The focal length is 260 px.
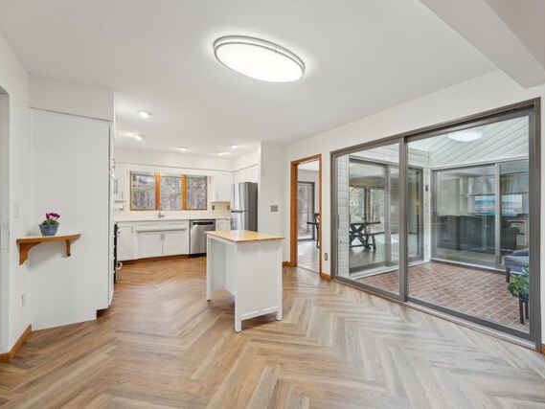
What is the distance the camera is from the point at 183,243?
6138mm

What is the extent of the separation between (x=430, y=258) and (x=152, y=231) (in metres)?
5.29

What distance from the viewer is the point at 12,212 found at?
2209 mm

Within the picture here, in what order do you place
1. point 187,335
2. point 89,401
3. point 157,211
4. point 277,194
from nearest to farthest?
1. point 89,401
2. point 187,335
3. point 277,194
4. point 157,211

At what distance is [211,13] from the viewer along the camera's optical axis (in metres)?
1.75

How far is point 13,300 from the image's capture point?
88.0 inches

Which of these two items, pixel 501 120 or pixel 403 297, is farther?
pixel 403 297

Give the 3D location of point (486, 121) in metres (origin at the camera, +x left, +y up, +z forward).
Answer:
(-2.07, 0.81, 2.46)

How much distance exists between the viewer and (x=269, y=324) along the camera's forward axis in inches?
107

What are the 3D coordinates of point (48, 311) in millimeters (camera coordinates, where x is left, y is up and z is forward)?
(2173, -1044, 2654)

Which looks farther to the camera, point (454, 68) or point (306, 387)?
point (454, 68)

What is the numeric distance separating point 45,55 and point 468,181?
4.61 m

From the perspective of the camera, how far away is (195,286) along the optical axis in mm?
3989

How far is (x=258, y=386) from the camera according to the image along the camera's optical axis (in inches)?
69.7

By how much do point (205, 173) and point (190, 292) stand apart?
363 centimetres

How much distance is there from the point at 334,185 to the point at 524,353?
2.89m

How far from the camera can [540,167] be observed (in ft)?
6.70

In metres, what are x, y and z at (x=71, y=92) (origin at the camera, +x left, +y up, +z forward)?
(2.04, 1.14, 2.77)

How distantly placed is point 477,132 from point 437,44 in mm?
1372

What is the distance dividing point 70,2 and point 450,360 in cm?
364

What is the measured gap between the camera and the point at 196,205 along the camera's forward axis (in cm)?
689

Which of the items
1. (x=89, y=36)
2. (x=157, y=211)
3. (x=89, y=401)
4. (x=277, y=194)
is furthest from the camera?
(x=157, y=211)

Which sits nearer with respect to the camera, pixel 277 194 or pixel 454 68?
pixel 454 68
